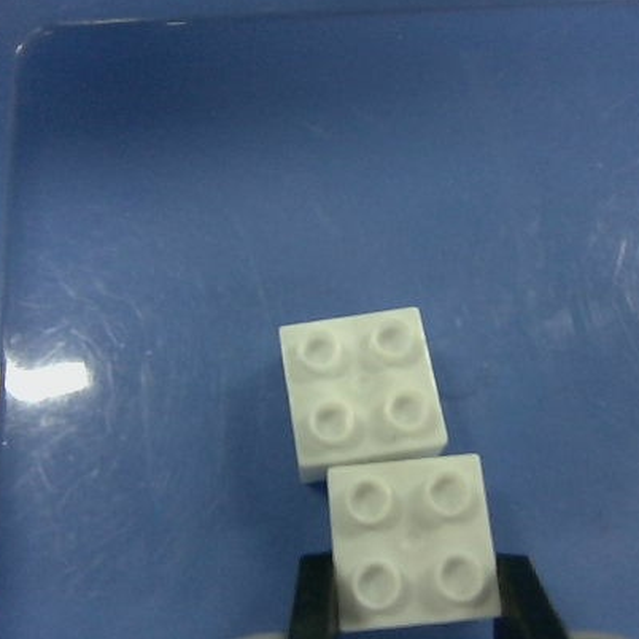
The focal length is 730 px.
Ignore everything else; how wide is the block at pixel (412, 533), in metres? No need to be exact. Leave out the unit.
0.03
